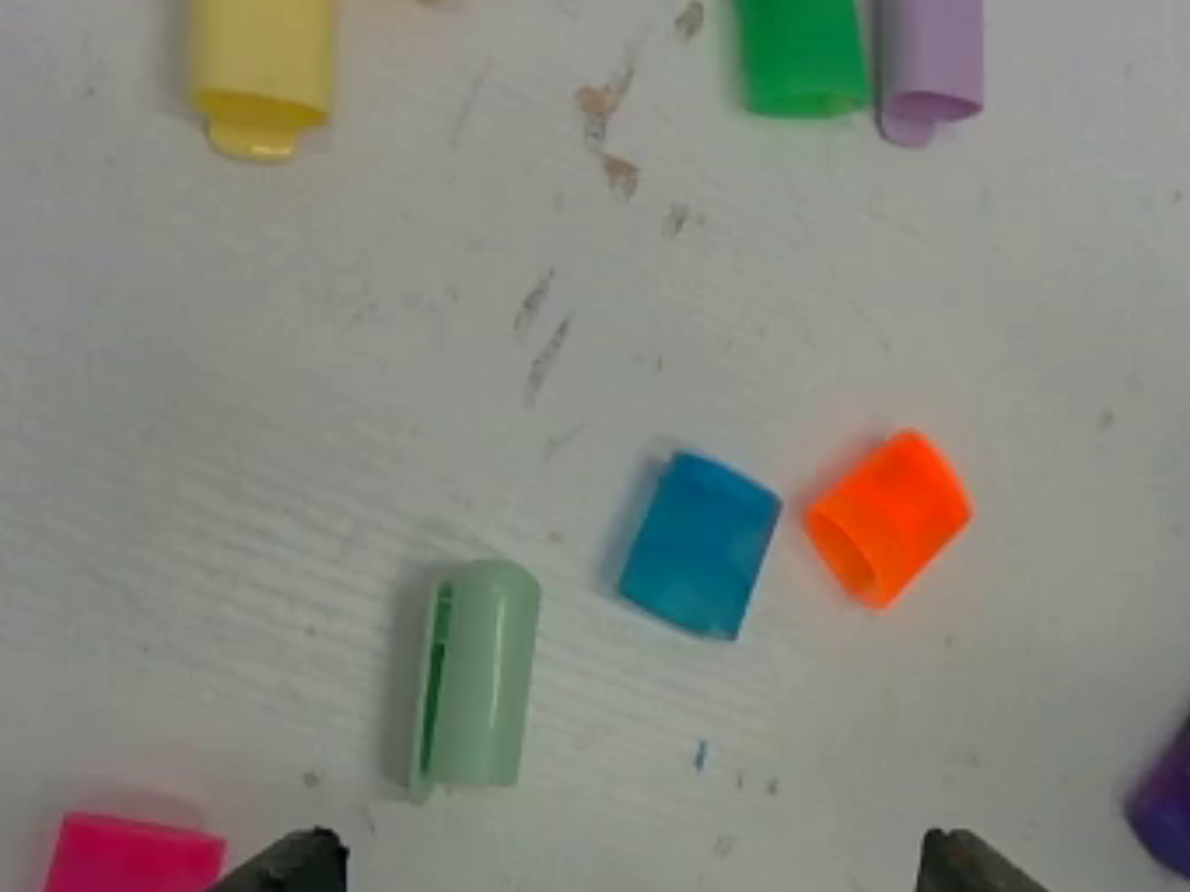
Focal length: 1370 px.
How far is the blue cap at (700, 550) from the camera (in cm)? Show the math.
True span ≈ 3.2 cm
Opposite edges: (671, 620), (734, 472)
Apparent span = √((734 - 671)² + (620 - 472)²) = 161 px
Distance from the camera = focal length · true span / apparent span = 1370 · 3.2 / 161 = 27.2 cm
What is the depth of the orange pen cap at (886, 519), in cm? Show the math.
True span ≈ 3.4 cm
Opposite edges: (833, 573), (944, 462)
Apparent span = √((944 - 833)² + (573 - 462)²) = 157 px
Distance from the camera = focal length · true span / apparent span = 1370 · 3.4 / 157 = 29.7 cm
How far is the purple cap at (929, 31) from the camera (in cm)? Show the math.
True span ≈ 2.2 cm
Opposite edges: (880, 31), (981, 31)
Apparent span = 981 - 880 = 101 px
Distance from the camera = focal length · true span / apparent span = 1370 · 2.2 / 101 = 29.8 cm
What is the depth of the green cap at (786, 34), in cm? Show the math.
True span ≈ 2.4 cm
Opposite edges: (743, 41), (857, 24)
Apparent span = √((857 - 743)² + (41 - 24)²) = 115 px
Distance from the camera = focal length · true span / apparent span = 1370 · 2.4 / 115 = 28.6 cm
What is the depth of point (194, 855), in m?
0.224
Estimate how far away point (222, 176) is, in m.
0.237
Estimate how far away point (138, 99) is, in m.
0.230
